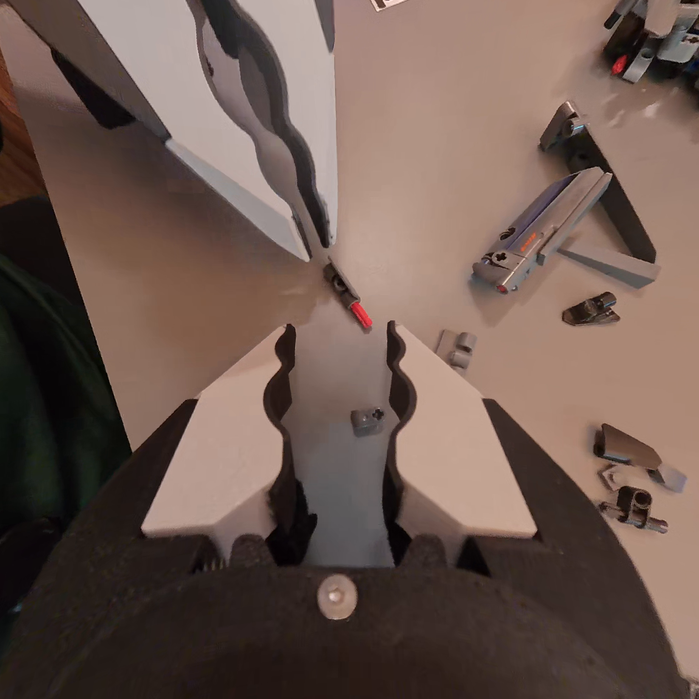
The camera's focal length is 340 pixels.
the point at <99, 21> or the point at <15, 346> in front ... point at <99, 21>
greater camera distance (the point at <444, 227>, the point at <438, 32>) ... point at <438, 32>
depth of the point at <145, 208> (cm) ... 18.9
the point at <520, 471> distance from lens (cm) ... 7.3
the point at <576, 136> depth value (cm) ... 17.5
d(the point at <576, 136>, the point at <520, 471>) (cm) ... 18.2
